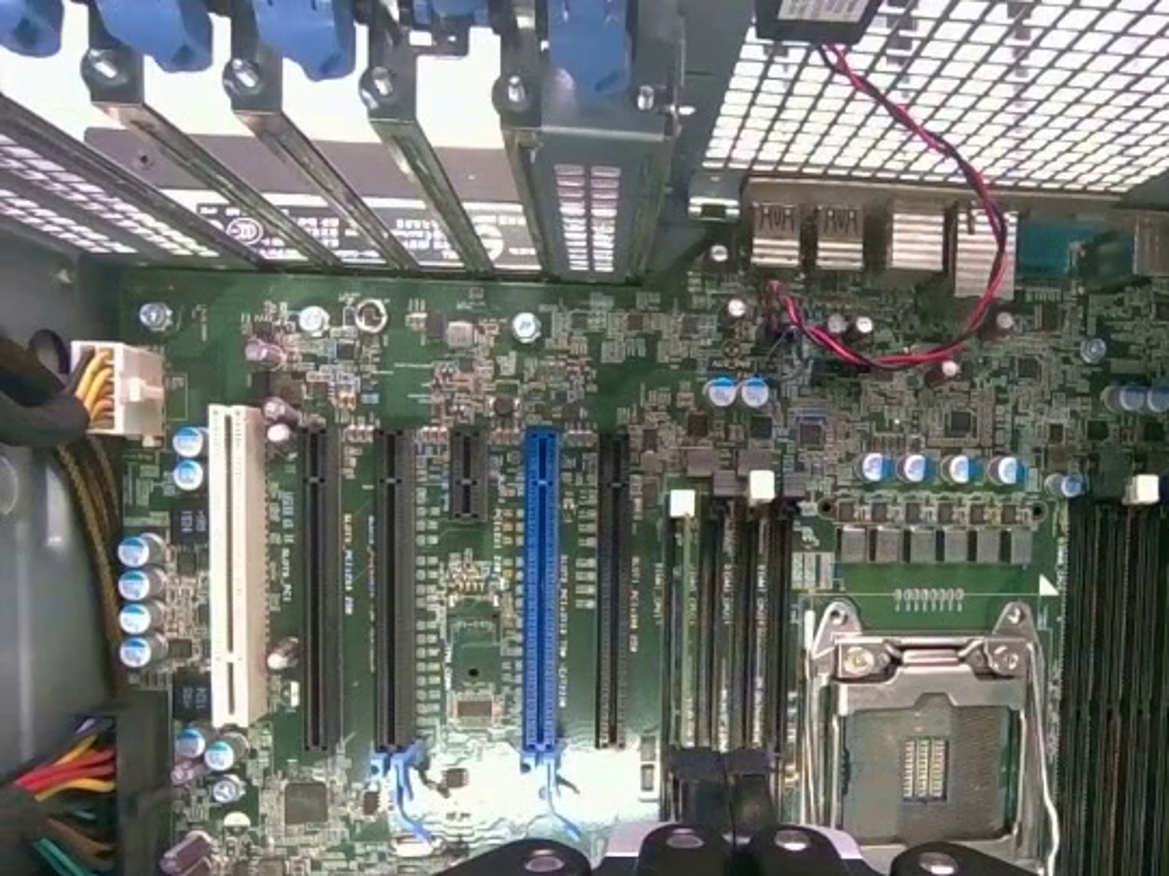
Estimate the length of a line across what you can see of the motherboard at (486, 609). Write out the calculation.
Physical span ≈ 26.7 cm
Edge pixels: (146, 617), (1064, 597)
Span in pixels = √((1064 - 146)² + (617 - 597)²) = 918 px
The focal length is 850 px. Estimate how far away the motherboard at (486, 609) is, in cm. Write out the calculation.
Distance = focal length × physical span / span in pixels = 850 × 26.7 / 918 = 24.7 cm
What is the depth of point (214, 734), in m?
0.235
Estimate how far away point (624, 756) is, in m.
0.251
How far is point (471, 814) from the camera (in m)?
0.247
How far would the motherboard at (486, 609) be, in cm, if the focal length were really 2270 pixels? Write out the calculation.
Distance = focal length × physical span / span in pixels = 2270 × 26.7 / 918 = 66.0 cm
